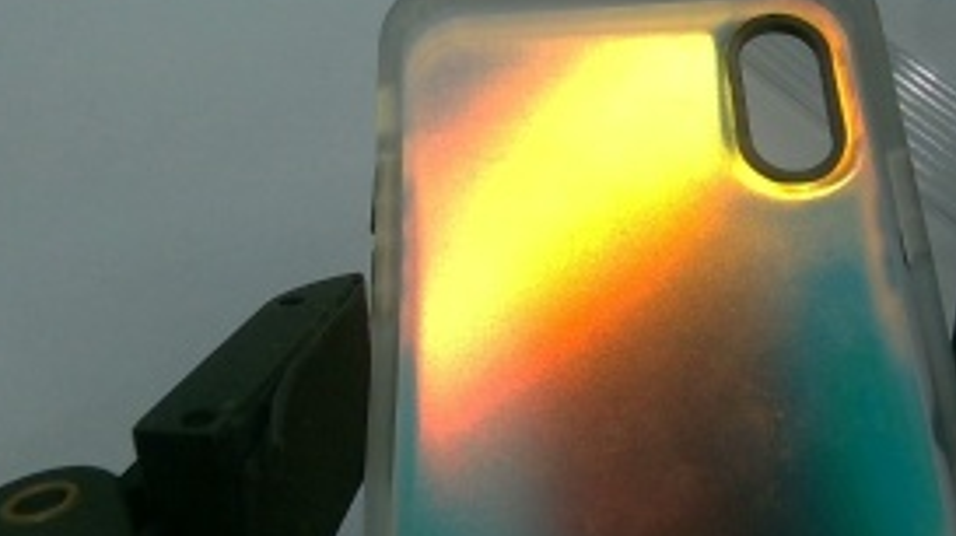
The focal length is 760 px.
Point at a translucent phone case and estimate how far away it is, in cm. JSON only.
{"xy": [663, 401], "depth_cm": 8.4}
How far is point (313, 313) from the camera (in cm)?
8.5
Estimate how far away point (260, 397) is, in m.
0.07
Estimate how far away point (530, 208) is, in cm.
9.1
